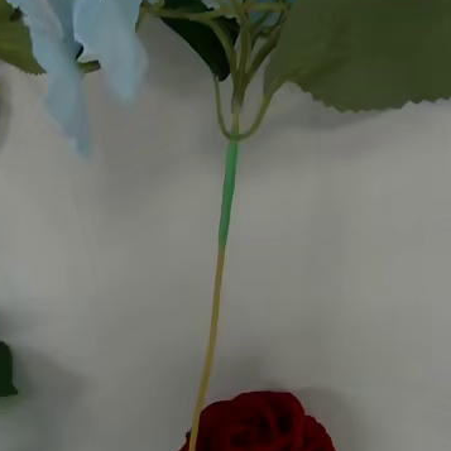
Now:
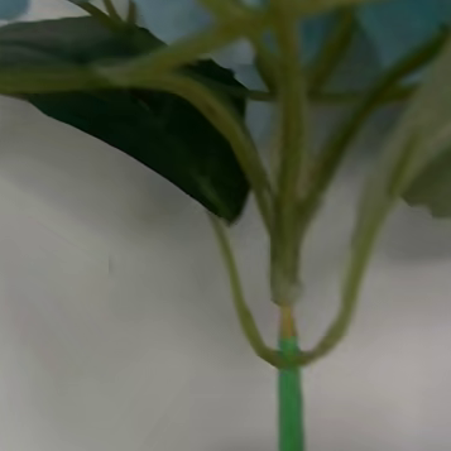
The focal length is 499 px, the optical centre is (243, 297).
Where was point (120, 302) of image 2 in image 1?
[163, 136]
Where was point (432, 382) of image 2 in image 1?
[314, 195]
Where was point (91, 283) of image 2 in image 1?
[149, 123]
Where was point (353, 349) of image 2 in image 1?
[279, 173]
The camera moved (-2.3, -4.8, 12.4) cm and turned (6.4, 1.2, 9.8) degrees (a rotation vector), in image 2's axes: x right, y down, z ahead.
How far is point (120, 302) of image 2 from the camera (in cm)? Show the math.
Same point in image 1: (163, 136)
Lens distortion: small
With the camera's turn undone = (163, 136) rotated by (-6.4, -1.2, -9.8) degrees = (134, 211)
Disparity in y = 211 - 302 = -91 px
Pixels from centre = 211 - 297 = -86 px
Depth = (focal length * move down - pixels from centre * move ahead) / disparity = (499 * (-4.8) - (-86) * 12.4) / (-91) = (-2395.2 - (-1066.4)) / (-91) = -1328.8 / (-91) = 14.6 cm
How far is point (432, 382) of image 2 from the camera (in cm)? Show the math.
Same point in image 1: (314, 195)
Lens distortion: small
With the camera's turn undone = (314, 195) rotated by (-6.4, -1.2, -9.8) degrees = (289, 242)
Disparity in x = 289 - 432 = -143 px
Pixels from centre = 289 - 243 = 46 px
Depth = (focal length * move right - pixels from centre * move ahead) / disparity = (499 * (-2.3) - 46 * 12.4) / (-143) = (-1147.7 - 570.4) / (-143) = -1718.1 / (-143) = 12.0 cm
